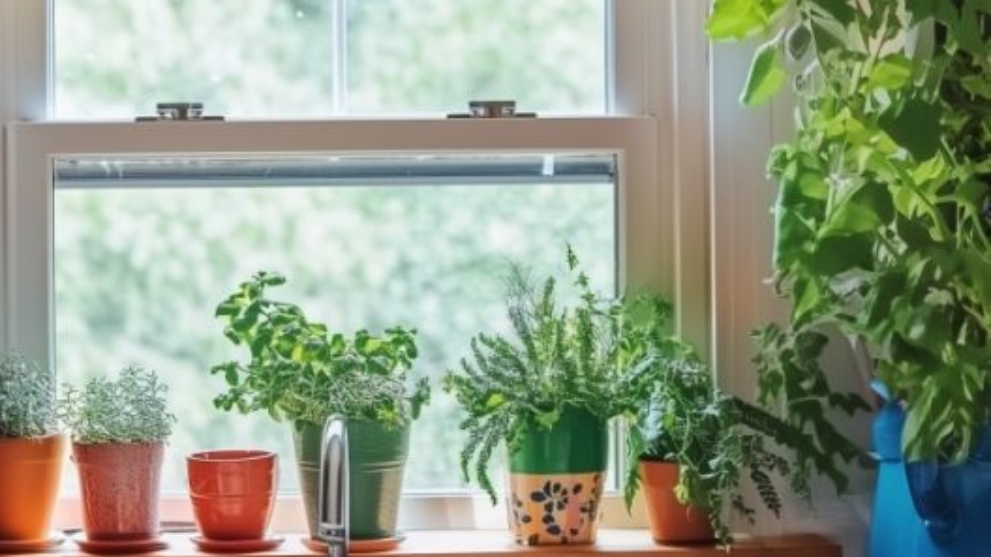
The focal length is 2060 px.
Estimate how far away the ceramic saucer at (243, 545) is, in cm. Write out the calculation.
Opposite edges: (193, 543), (280, 546)
True size ≈ 11.4 cm
Size in the image = √((280 − 193)² + (546 − 543)²) = 87 px
Depth = focal length × true size ÷ size in the image = 2060 × 11.4 ÷ 87 = 269.9 cm
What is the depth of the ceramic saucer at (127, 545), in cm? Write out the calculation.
Opposite edges: (77, 543), (166, 544)
True size ≈ 11.6 cm
Size in the image = √((166 − 77)² + (544 − 543)²) = 89 px
Depth = focal length × true size ÷ size in the image = 2060 × 11.6 ÷ 89 = 268.5 cm
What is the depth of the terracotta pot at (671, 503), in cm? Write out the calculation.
Opposite edges: (665, 460), (686, 547)
True size ≈ 11.9 cm
Size in the image = √((686 − 665)² + (547 − 460)²) = 89 px
Depth = focal length × true size ÷ size in the image = 2060 × 11.9 ÷ 89 = 275.4 cm
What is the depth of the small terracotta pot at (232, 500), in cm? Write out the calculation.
Opposite edges: (232, 449), (232, 551)
True size ≈ 13.3 cm
Size in the image = 551 − 449 = 102 px
Depth = focal length × true size ÷ size in the image = 2060 × 13.3 ÷ 102 = 268.6 cm
